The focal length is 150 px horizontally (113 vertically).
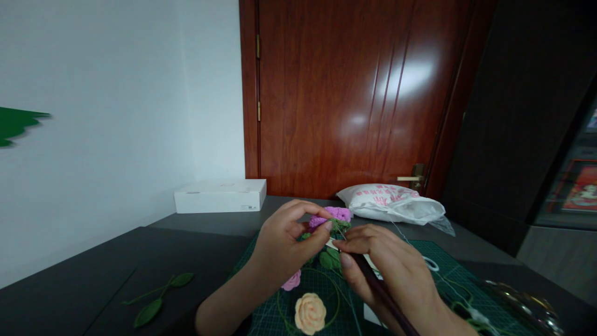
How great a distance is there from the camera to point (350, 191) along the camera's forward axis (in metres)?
0.664

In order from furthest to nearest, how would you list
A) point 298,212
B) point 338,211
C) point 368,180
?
point 368,180 > point 338,211 > point 298,212

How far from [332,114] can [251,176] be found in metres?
0.663

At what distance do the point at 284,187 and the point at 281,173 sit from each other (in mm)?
116

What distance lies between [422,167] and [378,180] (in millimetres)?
230

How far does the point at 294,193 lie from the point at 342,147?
0.458 metres

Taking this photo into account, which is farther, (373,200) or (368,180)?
(368,180)

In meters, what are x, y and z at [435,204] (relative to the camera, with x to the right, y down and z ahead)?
(0.490, 0.172, 0.507)

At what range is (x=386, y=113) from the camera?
28.06 inches

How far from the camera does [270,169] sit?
35.37 inches

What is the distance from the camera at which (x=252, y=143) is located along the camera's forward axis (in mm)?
861

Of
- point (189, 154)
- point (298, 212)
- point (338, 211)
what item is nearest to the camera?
point (298, 212)

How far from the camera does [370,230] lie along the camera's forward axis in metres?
0.158

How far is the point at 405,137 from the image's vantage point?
0.721 metres

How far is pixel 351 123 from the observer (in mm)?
749

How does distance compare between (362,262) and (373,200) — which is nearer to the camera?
(362,262)

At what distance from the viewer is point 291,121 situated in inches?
31.33

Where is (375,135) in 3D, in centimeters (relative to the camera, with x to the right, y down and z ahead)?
(40.1, -22.4, 74.8)

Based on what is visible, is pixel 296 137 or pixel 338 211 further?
pixel 296 137

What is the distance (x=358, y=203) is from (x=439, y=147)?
23.57 inches

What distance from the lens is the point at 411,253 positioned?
0.137 m

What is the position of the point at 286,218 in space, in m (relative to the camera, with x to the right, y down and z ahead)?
(-0.014, 0.078, 0.175)

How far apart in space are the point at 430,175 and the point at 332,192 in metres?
0.521
